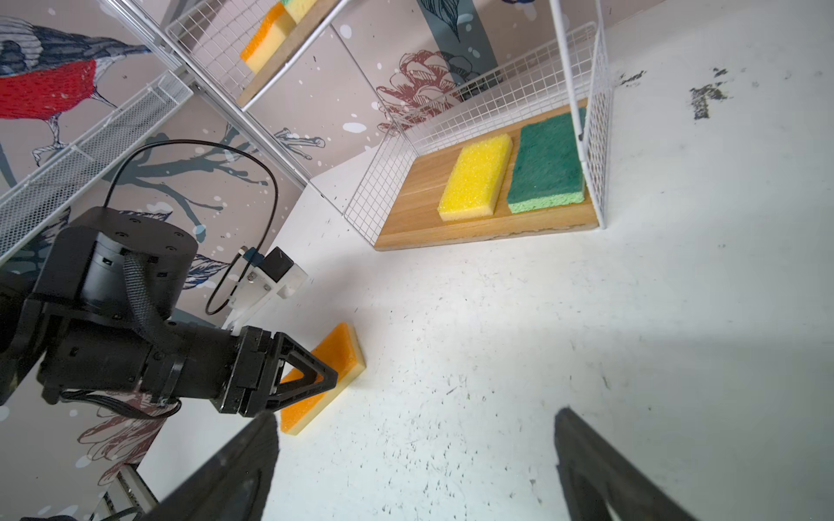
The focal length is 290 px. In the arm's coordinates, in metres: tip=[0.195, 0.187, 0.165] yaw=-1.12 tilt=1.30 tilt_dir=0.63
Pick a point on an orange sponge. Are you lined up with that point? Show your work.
Orange sponge: at (337, 351)
Where the gripper would land if lowered vertically: (544, 491)
Gap right in the picture ≈ -0.198 m
Gap up in the picture ≈ 0.141 m
Picture right, in the arm's axes = (cos(yaw), sin(yaw)) = (cos(-1.12), sin(-1.12)) = (0.436, -0.900)
Picture up, in the arm's axes = (-sin(yaw), cos(yaw)) = (0.900, 0.436)
Move = gap right × picture right + gap up × picture up = -0.198 × (0.436, -0.900) + 0.141 × (0.900, 0.436) = (0.041, 0.240) m
Goal = tip + move = (0.195, 0.187) + (0.041, 0.240) = (0.236, 0.427) m
Length of the move = √(0.041² + 0.240²) = 0.243 m
Lined up (within 0.02 m)? 0.243 ≥ 0.02, so no
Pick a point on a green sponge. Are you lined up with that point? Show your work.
Green sponge: at (548, 181)
Where the gripper would land if lowered vertically: (544, 491)
Gap right in the picture ≈ 0.084 m
Gap up in the picture ≈ 0.216 m
Picture right, in the arm's axes = (cos(yaw), sin(yaw)) = (cos(-1.12), sin(-1.12)) = (0.436, -0.900)
Picture up, in the arm's axes = (-sin(yaw), cos(yaw)) = (0.900, 0.436)
Move = gap right × picture right + gap up × picture up = 0.084 × (0.436, -0.900) + 0.216 × (0.900, 0.436) = (0.231, 0.019) m
Goal = tip + move = (0.195, 0.187) + (0.231, 0.019) = (0.426, 0.206) m
Length of the move = √(0.231² + 0.019²) = 0.232 m
Lined up (within 0.02 m)? 0.232 ≥ 0.02, so no
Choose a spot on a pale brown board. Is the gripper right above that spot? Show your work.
Pale brown board: at (415, 226)
Where the gripper would land if lowered vertically: (544, 491)
Gap right in the picture ≈ -0.084 m
Gap up in the picture ≈ 0.283 m
Picture right, in the arm's axes = (cos(yaw), sin(yaw)) = (cos(-1.12), sin(-1.12)) = (0.436, -0.900)
Picture up, in the arm's axes = (-sin(yaw), cos(yaw)) = (0.900, 0.436)
Move = gap right × picture right + gap up × picture up = -0.084 × (0.436, -0.900) + 0.283 × (0.900, 0.436) = (0.218, 0.199) m
Goal = tip + move = (0.195, 0.187) + (0.218, 0.199) = (0.413, 0.386) m
Length of the move = √(0.218² + 0.199²) = 0.295 m
Lined up (within 0.02 m)? 0.295 ≥ 0.02, so no
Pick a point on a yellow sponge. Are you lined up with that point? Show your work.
Yellow sponge: at (473, 187)
Where the gripper would land if lowered vertically: (544, 491)
Gap right in the picture ≈ 0.011 m (measured parallel to the ground, though from here the point appears left of the landing spot)
Gap up in the picture ≈ 0.269 m
Picture right, in the arm's axes = (cos(yaw), sin(yaw)) = (cos(-1.12), sin(-1.12)) = (0.436, -0.900)
Picture up, in the arm's axes = (-sin(yaw), cos(yaw)) = (0.900, 0.436)
Move = gap right × picture right + gap up × picture up = 0.011 × (0.436, -0.900) + 0.269 × (0.900, 0.436) = (0.247, 0.107) m
Goal = tip + move = (0.195, 0.187) + (0.247, 0.107) = (0.442, 0.294) m
Length of the move = √(0.247² + 0.107²) = 0.269 m
Lined up (within 0.02 m)? 0.269 ≥ 0.02, so no
